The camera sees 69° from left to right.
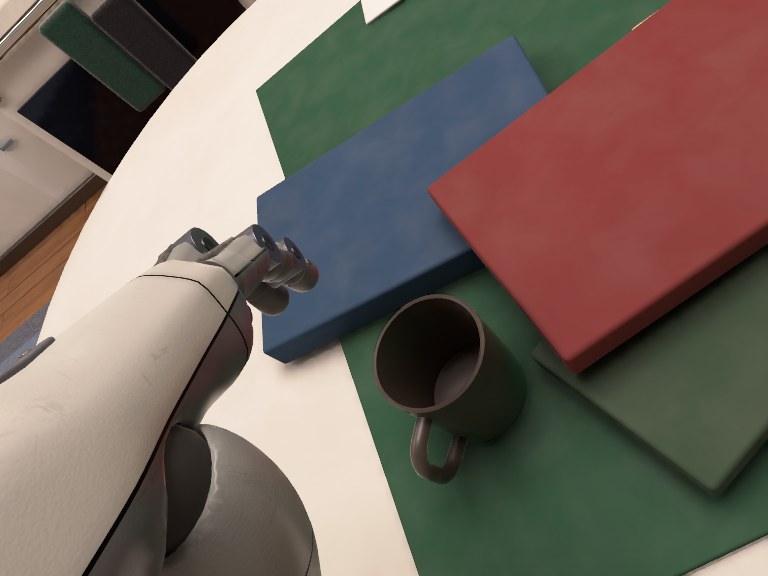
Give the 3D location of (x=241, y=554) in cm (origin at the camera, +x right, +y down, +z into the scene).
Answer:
(-2.4, 4.5, 9.3)

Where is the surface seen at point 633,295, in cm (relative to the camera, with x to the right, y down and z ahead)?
(15.4, 0.5, 34.2)

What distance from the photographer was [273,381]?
570 mm

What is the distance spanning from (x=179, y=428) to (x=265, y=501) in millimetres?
20

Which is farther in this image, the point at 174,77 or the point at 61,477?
the point at 174,77

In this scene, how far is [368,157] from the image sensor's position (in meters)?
0.59

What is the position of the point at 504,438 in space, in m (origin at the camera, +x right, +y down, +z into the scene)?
(0.089, 0.112, 0.410)

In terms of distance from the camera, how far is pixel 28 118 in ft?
7.36

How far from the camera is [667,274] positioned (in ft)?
1.11

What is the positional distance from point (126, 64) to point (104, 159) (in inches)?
21.50

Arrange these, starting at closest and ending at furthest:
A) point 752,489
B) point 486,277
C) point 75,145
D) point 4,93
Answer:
point 752,489
point 486,277
point 4,93
point 75,145

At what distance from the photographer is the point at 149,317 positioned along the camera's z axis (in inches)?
4.20

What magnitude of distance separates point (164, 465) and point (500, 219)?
360 millimetres

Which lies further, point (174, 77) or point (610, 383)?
point (174, 77)

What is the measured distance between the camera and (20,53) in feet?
6.83

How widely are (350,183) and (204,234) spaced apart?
399 mm

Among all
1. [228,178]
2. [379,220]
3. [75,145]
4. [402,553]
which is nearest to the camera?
[402,553]

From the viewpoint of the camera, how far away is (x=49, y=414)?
0.08 meters

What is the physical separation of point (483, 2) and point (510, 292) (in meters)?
0.44

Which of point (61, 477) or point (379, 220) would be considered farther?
point (379, 220)

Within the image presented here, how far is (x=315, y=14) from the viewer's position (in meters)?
0.88

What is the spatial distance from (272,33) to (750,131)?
0.79 meters

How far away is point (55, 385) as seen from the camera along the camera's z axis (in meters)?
0.08
